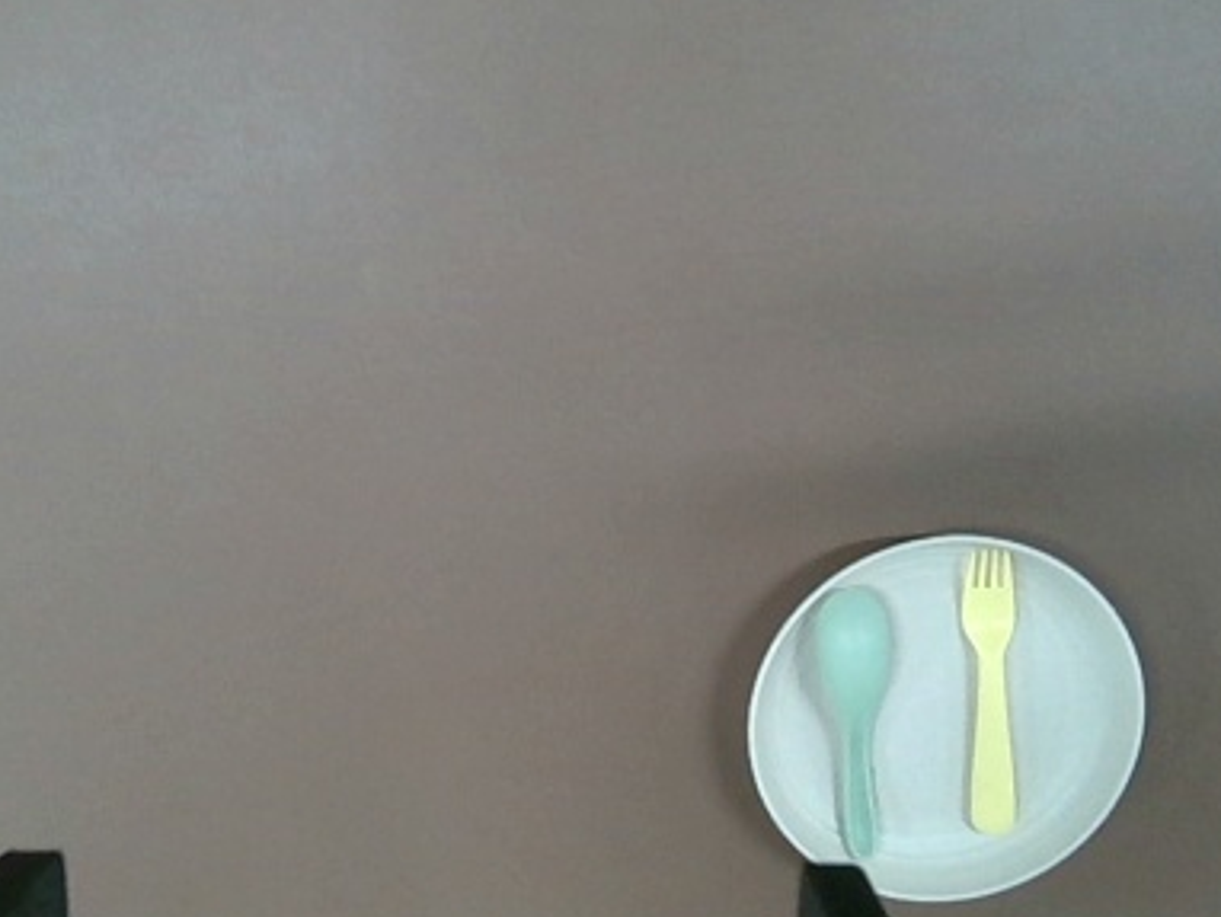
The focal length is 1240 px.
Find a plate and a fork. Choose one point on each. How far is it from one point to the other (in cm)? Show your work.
Plate: at (1072, 666), depth ≈ 63.3 cm
Fork: at (989, 570), depth ≈ 62.1 cm
Gap across the image ≈ 6.9 cm
Depth gap = 63.3 − 62.1 = 1.2 cm
Straight-line distance = √(gap across the image² + depth gap²) = √(6.9² + 1.2²) = 7.0 cm
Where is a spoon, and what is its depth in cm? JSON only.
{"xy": [855, 624], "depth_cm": 62.4}
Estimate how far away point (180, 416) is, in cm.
62.4
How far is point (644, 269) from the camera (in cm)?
60.3
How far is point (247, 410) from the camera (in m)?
0.62
